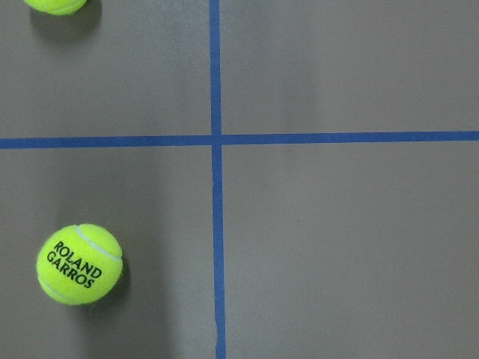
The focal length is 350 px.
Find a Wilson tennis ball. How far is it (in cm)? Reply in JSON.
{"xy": [78, 261], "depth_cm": 27.8}
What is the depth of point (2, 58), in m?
0.33
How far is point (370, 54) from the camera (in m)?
0.36
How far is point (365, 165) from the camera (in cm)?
35.8
